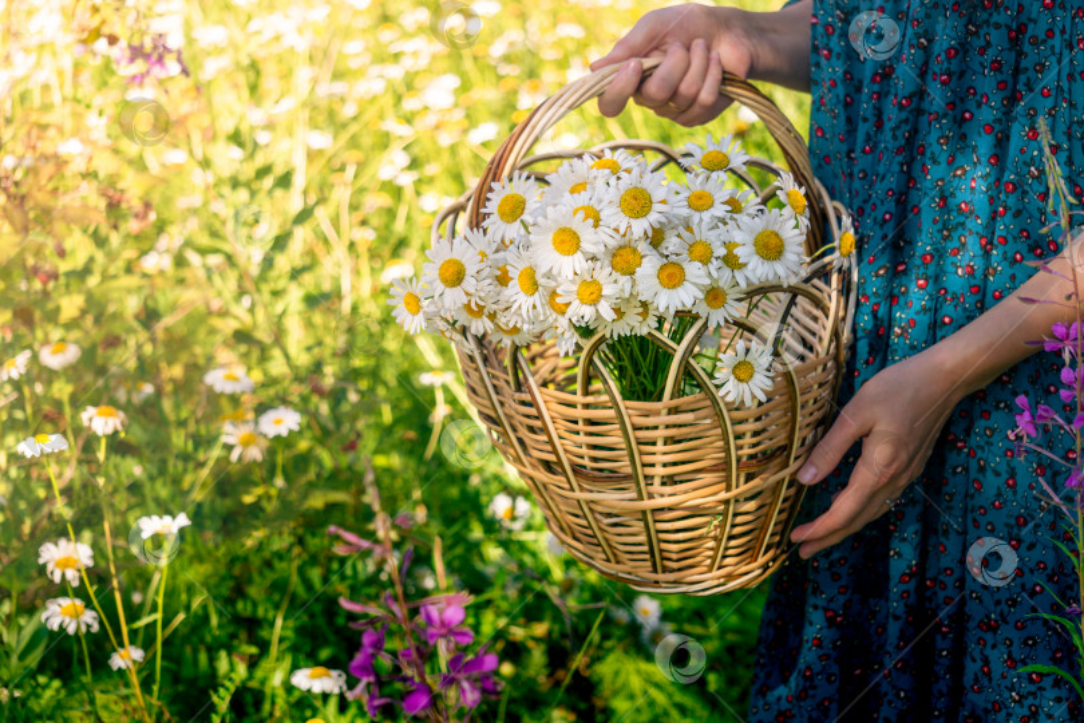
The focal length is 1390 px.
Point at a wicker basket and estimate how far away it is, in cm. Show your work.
Pixel: (683, 441)
Endpoints: (655, 59), (671, 589)
Apparent span = sqrt((671 - 655)^2 + (589 - 59)^2) = 530 px
True span ≈ 37.4 cm
Distance = focal length * true span / apparent span = 1390 * 37.4 / 530 = 98.1 cm
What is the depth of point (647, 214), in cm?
88.9
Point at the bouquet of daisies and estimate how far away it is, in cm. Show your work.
Pixel: (618, 264)
Endpoints: (394, 284), (803, 248)
Apparent span = sqrt((803 - 394)^2 + (284 - 248)^2) = 411 px
True span ≈ 27.0 cm
Distance = focal length * true span / apparent span = 1390 * 27.0 / 411 = 91.3 cm
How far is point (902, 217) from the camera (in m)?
1.06
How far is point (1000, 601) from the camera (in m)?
1.04
